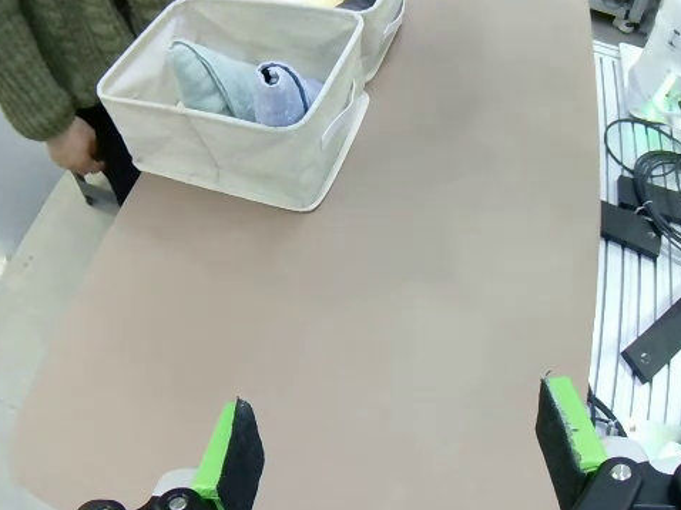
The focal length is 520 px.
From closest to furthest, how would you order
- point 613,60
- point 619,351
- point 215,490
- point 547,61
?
point 215,490 → point 619,351 → point 547,61 → point 613,60

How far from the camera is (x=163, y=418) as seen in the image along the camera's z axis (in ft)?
1.643

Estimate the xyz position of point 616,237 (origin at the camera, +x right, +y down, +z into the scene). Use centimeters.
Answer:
(42.9, -2.8, 72.6)

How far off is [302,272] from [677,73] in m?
0.797

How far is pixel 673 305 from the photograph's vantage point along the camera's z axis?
0.662m

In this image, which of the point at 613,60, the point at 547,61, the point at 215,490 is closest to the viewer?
the point at 215,490

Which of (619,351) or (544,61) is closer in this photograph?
(619,351)

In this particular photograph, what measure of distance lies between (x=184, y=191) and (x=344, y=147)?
212 millimetres

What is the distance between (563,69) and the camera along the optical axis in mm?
729

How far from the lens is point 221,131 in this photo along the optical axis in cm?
52.9

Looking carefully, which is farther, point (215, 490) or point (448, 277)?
point (448, 277)

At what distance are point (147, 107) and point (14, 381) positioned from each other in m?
1.333

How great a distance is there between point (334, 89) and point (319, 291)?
8.82 inches

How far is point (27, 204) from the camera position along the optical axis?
1.774 meters

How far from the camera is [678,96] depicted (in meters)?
0.815

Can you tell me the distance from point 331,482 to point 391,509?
6.3 centimetres

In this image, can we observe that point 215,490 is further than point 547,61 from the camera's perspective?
No

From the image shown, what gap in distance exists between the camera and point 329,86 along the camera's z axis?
533mm

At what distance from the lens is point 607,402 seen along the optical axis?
0.618 m

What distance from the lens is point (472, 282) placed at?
22.03 inches

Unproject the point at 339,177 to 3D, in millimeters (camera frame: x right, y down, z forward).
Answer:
(-1, -97, 638)

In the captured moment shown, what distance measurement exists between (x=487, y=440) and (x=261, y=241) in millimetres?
334

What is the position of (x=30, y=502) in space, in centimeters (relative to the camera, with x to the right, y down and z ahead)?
(-91.4, 72.9, 120.5)
